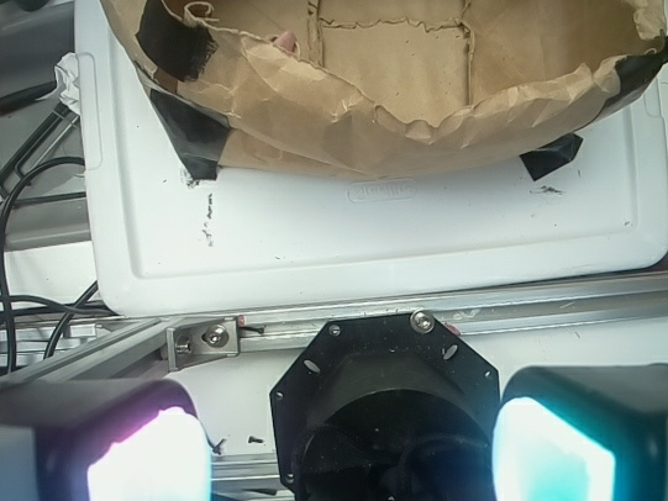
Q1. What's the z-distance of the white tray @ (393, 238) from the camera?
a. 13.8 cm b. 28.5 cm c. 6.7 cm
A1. b

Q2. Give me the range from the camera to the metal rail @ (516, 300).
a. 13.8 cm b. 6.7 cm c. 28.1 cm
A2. c

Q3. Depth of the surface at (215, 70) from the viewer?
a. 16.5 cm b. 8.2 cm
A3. a

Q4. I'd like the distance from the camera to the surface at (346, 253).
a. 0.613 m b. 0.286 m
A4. b

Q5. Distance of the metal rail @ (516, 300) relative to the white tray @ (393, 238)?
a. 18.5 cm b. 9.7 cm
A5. b

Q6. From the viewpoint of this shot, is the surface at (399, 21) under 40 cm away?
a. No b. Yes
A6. b

